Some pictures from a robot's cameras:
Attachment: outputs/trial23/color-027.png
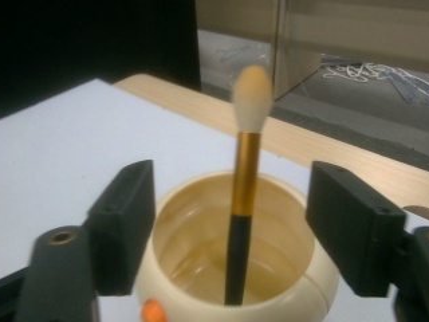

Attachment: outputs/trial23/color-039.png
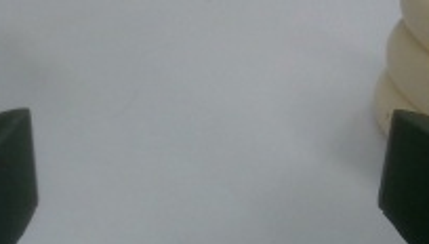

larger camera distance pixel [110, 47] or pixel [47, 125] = Pixel [110, 47]
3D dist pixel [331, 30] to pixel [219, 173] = 0.17 metres
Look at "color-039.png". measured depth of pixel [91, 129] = 0.29 metres
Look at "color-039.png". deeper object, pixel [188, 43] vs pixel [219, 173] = Pixel [188, 43]
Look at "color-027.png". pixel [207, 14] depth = 1.79 metres
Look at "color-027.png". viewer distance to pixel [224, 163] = 0.34 metres
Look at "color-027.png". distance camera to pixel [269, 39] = 1.57 metres
